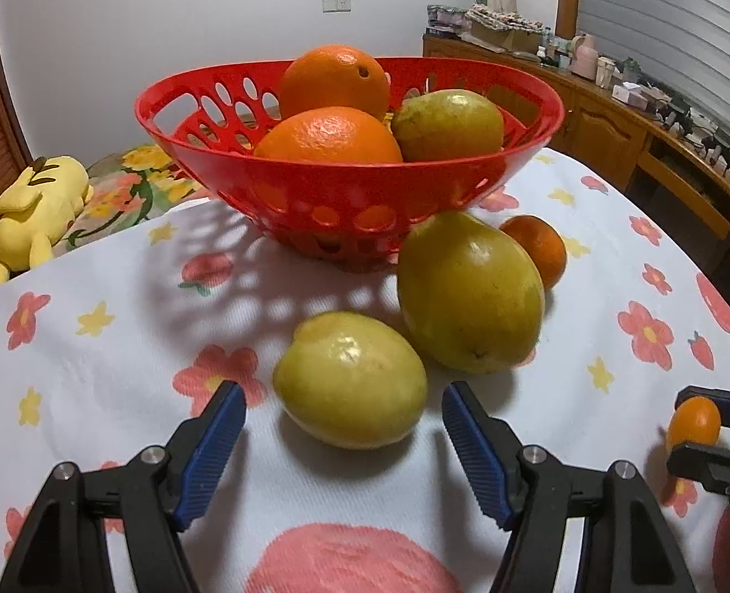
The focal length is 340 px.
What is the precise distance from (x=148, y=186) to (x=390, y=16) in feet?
5.849

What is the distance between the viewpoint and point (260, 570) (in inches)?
3.49

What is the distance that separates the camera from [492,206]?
24.5 centimetres

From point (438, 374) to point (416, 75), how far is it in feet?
0.806

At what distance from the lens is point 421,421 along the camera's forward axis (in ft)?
0.441

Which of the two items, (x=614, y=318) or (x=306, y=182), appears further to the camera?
(x=614, y=318)

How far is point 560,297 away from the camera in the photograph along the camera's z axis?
18.5 cm

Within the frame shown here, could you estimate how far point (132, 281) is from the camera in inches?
7.17

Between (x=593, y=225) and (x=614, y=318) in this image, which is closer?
(x=614, y=318)

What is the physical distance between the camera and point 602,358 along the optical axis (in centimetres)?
15.5

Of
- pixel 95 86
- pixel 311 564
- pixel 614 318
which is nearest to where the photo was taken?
pixel 311 564

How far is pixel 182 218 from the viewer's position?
0.227 m

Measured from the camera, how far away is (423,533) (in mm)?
103

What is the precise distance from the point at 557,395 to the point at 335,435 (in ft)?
0.365

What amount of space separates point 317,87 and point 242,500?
0.726ft

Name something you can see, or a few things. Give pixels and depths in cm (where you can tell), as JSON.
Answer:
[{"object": "wooden sideboard", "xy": [625, 134]}, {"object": "red perforated basket", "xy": [349, 195], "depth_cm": 11.4}, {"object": "small yellow-green fruit", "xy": [349, 379], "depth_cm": 9.9}, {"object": "small orange fruit", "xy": [693, 421]}, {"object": "yellow plush toy", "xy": [37, 206]}, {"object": "orange mandarin", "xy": [539, 247], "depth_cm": 15.7}]

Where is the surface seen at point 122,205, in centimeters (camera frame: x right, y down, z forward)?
(-64.9, -24.8, 71.7)

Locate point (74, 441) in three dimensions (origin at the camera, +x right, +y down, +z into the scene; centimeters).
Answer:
(-14.2, 7.2, 10.9)
